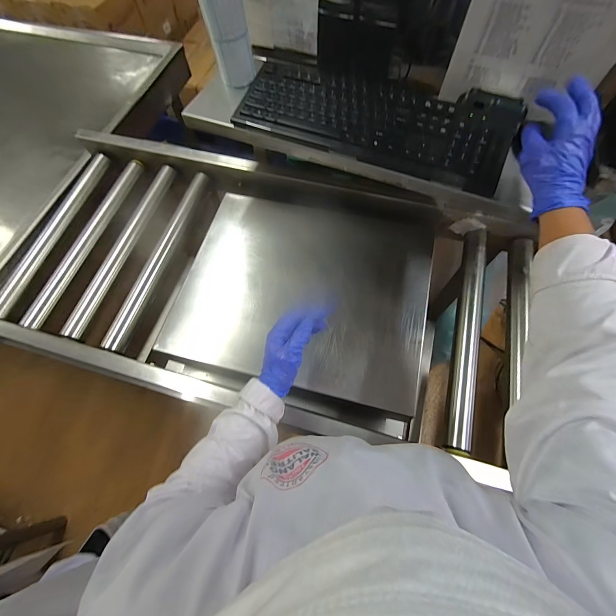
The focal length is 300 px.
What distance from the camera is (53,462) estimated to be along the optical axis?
4.492ft

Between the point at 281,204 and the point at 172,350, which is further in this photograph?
the point at 281,204

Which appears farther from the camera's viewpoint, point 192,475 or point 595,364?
point 192,475

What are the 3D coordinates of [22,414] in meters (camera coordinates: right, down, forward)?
(-1.354, 0.506, 1.432)

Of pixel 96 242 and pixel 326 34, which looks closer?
pixel 326 34

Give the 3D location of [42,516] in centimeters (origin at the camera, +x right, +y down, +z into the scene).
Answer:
(-110.5, 86.6, 125.3)

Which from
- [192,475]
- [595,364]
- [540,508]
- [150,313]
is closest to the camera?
[540,508]

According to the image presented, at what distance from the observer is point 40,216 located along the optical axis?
2.585 feet

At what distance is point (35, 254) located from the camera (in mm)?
735

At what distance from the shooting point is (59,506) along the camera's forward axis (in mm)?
1292

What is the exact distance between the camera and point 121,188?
812 mm

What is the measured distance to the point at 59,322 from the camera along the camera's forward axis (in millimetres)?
675

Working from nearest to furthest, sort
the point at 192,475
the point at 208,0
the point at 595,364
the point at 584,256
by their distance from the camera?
1. the point at 595,364
2. the point at 584,256
3. the point at 192,475
4. the point at 208,0

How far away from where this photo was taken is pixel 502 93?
0.488 metres

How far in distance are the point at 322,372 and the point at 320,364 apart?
1.7cm

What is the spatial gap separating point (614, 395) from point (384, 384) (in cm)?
33.1

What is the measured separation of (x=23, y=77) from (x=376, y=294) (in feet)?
3.841

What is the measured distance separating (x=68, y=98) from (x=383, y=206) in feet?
3.497

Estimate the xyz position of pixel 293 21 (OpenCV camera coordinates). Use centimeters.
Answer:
(-2.6, -50.9, 53.6)

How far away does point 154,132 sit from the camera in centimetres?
110.9

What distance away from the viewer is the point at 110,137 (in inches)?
32.03

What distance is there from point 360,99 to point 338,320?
0.388 m

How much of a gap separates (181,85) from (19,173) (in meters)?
0.623
